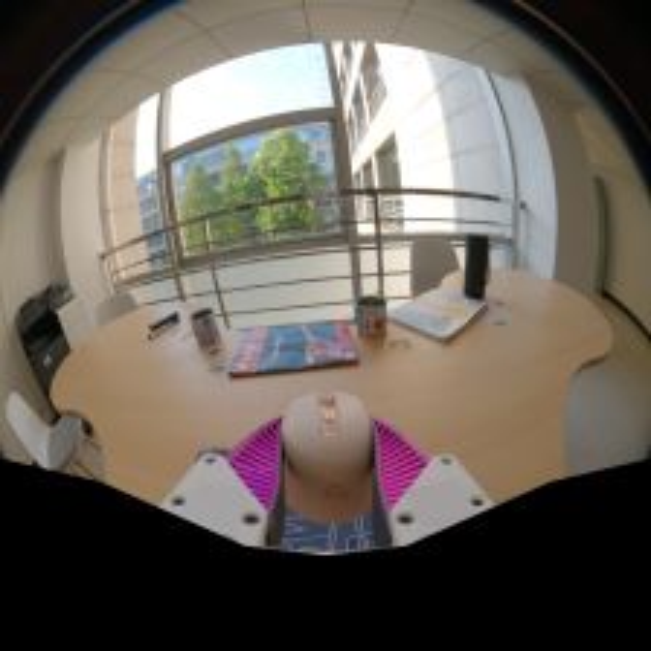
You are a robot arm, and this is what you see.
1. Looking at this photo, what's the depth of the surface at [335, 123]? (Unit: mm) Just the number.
1457
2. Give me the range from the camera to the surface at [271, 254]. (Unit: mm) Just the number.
1954
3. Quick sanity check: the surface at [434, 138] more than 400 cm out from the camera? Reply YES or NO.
NO.
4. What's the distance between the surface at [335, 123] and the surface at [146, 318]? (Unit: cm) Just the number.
179.9
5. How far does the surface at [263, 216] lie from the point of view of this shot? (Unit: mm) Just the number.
1813
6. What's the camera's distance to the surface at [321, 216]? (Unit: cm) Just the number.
181.4
